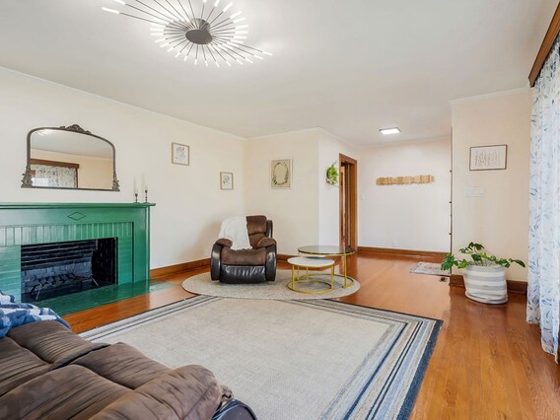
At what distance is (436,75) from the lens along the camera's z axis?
3.25m

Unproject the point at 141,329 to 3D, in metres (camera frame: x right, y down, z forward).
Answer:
(-1.14, 0.98, 2.56)

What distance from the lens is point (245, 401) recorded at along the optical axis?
1654mm

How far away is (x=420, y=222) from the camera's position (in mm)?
6370

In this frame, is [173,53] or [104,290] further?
[104,290]

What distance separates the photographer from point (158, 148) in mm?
4585

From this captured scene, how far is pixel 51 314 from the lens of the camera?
167cm

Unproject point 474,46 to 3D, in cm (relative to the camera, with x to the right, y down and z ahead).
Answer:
(165, -138, 269)

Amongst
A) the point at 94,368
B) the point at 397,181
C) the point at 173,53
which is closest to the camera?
the point at 94,368

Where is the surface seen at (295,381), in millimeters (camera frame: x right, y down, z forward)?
(88, 996, 1833)

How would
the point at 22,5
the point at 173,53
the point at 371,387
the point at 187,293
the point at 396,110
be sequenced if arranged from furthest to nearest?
the point at 396,110 → the point at 187,293 → the point at 173,53 → the point at 22,5 → the point at 371,387

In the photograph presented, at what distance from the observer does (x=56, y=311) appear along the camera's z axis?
2993mm

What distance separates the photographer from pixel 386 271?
489cm

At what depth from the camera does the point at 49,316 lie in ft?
5.36

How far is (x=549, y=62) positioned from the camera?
2.37 m

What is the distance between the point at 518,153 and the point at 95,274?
5412 millimetres

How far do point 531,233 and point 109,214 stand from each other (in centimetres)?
448

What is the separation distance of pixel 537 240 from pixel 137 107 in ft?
15.4

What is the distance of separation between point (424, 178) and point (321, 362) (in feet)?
17.1

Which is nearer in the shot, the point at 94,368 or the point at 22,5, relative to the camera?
the point at 94,368

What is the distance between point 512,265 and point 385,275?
151cm

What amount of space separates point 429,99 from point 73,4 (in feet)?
12.3

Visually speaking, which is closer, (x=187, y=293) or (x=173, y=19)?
(x=173, y=19)
